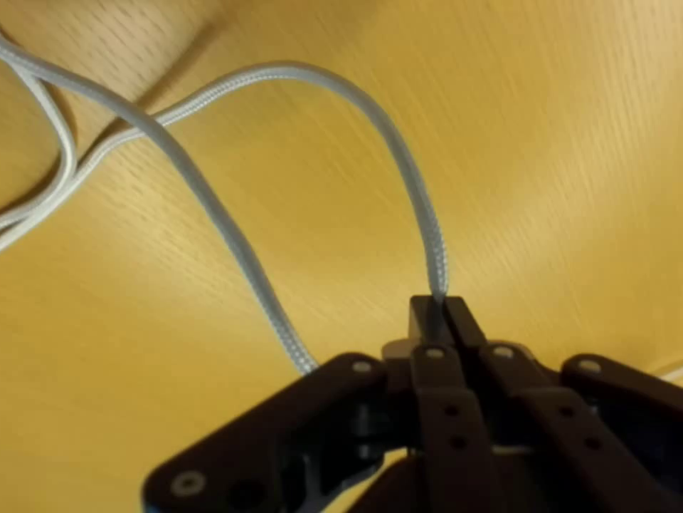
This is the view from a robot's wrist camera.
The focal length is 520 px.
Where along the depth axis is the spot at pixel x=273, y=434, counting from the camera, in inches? 3.8 inches
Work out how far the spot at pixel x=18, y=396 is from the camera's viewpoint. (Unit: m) 0.370 metres
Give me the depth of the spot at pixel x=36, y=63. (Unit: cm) 21.6 centimetres
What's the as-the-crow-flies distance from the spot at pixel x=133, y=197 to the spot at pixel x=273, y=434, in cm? 22.2 centimetres
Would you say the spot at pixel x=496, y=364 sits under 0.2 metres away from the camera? Yes
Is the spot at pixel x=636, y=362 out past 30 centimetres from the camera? Yes
